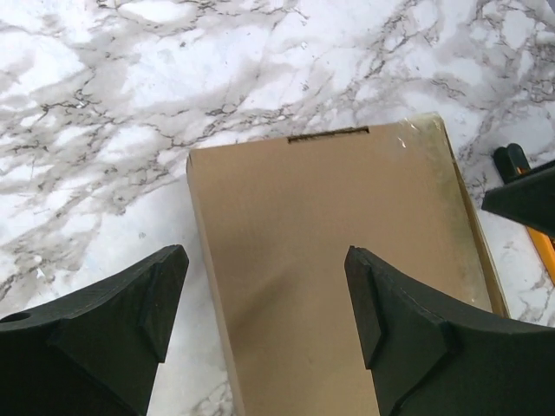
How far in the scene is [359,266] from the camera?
0.127 meters

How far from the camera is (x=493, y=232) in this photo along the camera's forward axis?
33.0 centimetres

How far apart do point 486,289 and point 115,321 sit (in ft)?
0.796

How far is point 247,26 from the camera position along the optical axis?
285mm

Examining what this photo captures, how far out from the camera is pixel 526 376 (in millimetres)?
47

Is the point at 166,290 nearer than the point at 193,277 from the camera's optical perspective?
Yes

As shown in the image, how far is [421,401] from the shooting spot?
0.076 m

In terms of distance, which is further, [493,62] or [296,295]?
[493,62]

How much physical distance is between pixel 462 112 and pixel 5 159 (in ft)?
1.278

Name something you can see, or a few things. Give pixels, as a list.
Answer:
- flat brown cardboard express box (338, 260)

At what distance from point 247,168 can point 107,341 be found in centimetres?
13.4

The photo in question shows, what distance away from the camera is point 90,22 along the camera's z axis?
24.9 centimetres

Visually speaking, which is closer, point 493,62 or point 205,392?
point 205,392

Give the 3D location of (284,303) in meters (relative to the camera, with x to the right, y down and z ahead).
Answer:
(0.002, 0.053, 0.196)

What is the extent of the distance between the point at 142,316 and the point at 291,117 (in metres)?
0.218

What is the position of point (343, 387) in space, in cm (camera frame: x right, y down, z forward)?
(3.7, 10.4, 19.9)

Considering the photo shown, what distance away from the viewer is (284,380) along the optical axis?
190 mm

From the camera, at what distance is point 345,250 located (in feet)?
0.695
